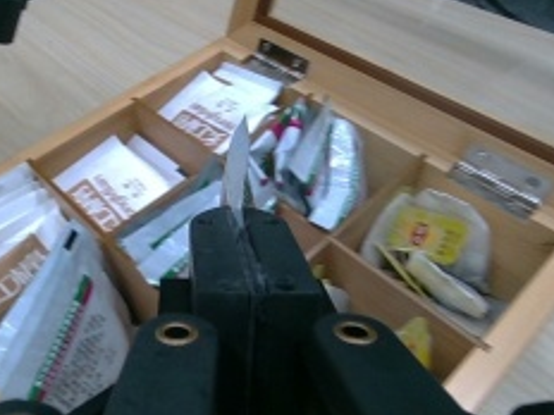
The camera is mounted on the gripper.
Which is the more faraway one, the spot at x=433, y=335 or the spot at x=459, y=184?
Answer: spot at x=459, y=184
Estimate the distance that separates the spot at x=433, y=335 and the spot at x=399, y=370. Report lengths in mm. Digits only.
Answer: 155
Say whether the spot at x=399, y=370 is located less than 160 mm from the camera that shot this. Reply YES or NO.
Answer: YES
